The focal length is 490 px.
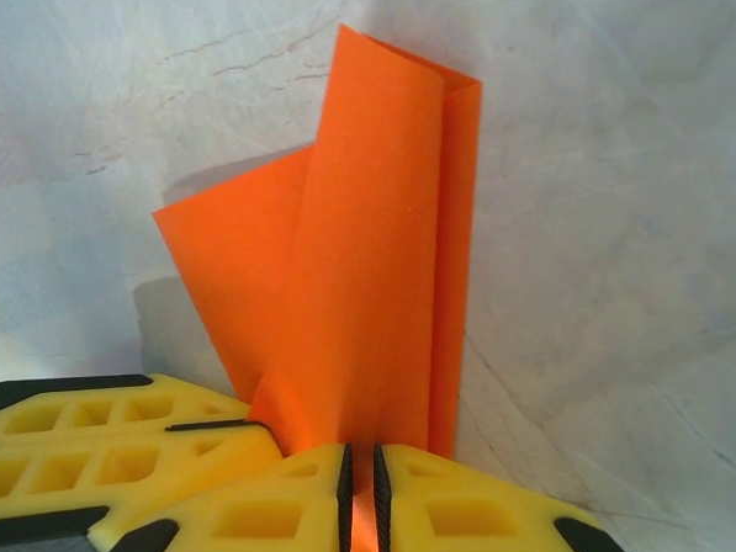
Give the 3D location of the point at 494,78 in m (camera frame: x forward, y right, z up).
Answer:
(0.064, 0.017, 0.026)

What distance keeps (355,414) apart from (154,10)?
84mm

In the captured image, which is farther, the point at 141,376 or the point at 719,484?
the point at 141,376

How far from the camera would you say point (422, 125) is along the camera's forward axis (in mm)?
67

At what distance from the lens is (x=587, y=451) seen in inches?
3.00

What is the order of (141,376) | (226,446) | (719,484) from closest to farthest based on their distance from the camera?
(719,484) < (226,446) < (141,376)

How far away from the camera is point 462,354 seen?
8.2 centimetres

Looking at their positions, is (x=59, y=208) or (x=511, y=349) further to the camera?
(x=59, y=208)

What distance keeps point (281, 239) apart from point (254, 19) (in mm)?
37

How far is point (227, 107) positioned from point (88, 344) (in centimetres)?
10.4

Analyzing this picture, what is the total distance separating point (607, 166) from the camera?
61mm

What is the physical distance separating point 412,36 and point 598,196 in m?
0.033

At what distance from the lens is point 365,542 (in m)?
0.098

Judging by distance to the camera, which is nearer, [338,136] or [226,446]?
[338,136]

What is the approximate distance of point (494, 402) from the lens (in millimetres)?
82

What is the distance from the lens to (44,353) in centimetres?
17.2

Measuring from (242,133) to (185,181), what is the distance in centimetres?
2.1

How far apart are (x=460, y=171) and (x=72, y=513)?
86 millimetres

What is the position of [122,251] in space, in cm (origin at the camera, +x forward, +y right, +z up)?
(12.3, -6.3, 0.6)

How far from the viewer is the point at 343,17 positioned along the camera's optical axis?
0.235ft

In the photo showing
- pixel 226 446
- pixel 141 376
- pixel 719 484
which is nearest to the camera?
pixel 719 484

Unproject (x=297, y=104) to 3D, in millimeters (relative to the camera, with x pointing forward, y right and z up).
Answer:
(81, -12, 29)

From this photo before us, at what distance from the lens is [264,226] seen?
0.092 m
